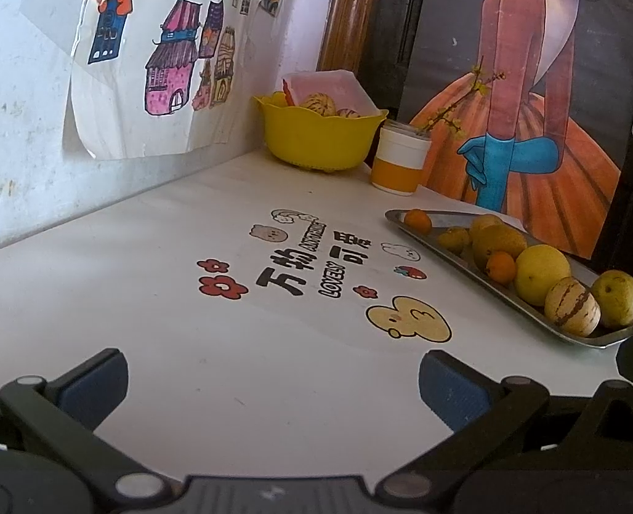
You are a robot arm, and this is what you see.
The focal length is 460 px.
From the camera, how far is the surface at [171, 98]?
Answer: I'd say 39.7cm.
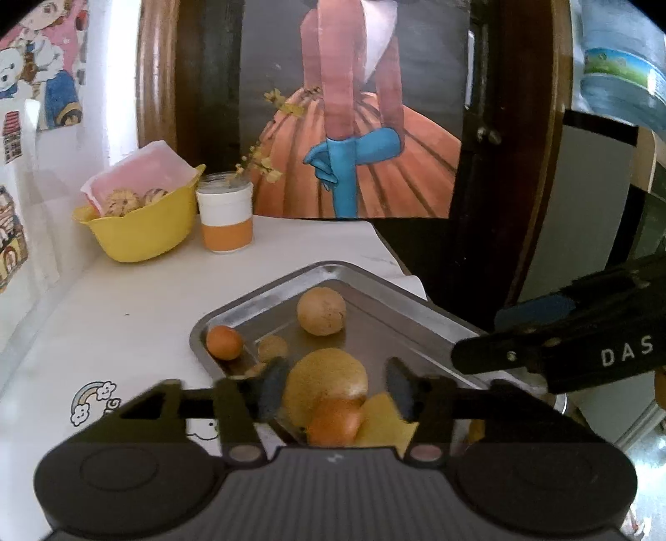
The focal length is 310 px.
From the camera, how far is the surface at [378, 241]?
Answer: I'd say 49.3cm.
